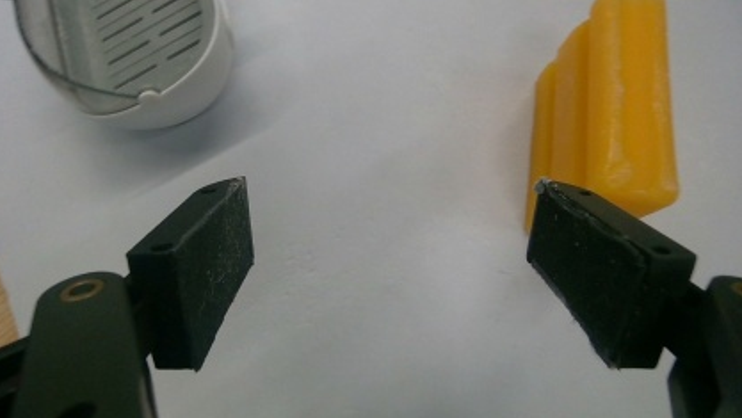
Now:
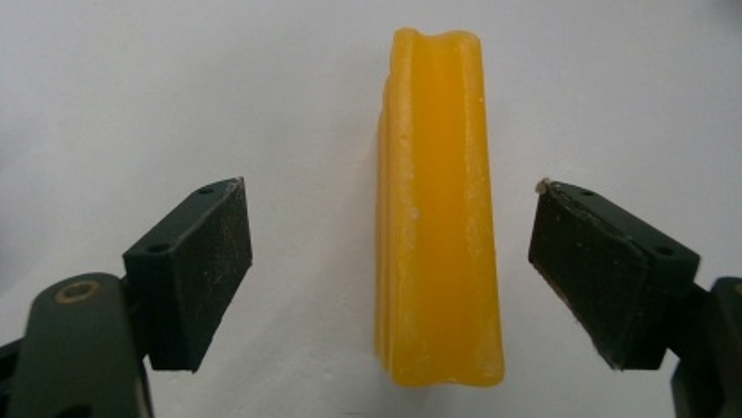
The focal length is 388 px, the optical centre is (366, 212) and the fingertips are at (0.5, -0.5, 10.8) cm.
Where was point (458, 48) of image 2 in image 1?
[649, 1]
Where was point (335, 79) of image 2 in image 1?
[509, 40]
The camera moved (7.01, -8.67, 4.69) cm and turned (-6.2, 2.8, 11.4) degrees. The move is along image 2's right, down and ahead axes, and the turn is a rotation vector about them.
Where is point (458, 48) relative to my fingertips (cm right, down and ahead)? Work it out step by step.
Match in image 1: (649, 1)
Lens distortion: small
Without the rotation = (649, 1) rotated by (6.2, -2.8, -11.4) degrees = (588, -103)
Disparity in y = -103 - 48 = -151 px
Pixels from centre = -103 - 212 = -315 px
Depth = (focal length * move down - pixels from centre * move ahead) / disparity = (388 * (-8.67) - (-315) * 4.69) / (-151) = (-3363.96 - (-1477.35)) / (-151) = -1886.61 / (-151) = 12.5 cm
Right of the camera = (x - centre x) * depth / focal length = (458 - 366) * 12.5 / 388 = 3.0 cm
Down from the camera = (y - centre y) * depth / focal length = (48 - 212) * 12.5 / 388 = -5.3 cm
Offset = (right, down, depth) - fingertips = (3.0, -5.3, 12.5) - (0.5, -0.5, 10.8) = (2.5, -4.8, 1.7) cm
Between the fingers? no
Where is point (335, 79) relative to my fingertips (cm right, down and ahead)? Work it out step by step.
Match in image 1: (509, 40)
Lens distortion: small
Without the rotation = (509, 40) rotated by (6.2, -2.8, -11.4) degrees = (453, -34)
Disparity in x = 453 - 335 = 118 px
Pixels from centre = 453 - 366 = 87 px
Depth = (focal length * move right - pixels from centre * move ahead) / disparity = (388 * 7.01 - 87 * 4.69) / 118 = (2719.88 - 408.03) / 118 = 2311.85 / 118 = 19.6 cm
Right of the camera = (x - centre x) * depth / focal length = (335 - 366) * 19.6 / 388 = -1.6 cm
Down from the camera = (y - centre y) * depth / focal length = (79 - 212) * 19.6 / 388 = -6.7 cm
Offset = (right, down, depth) - fingertips = (-1.6, -6.7, 19.6) - (0.5, -0.5, 10.8) = (-2.1, -6.2, 8.8) cm
Between the fingers? no
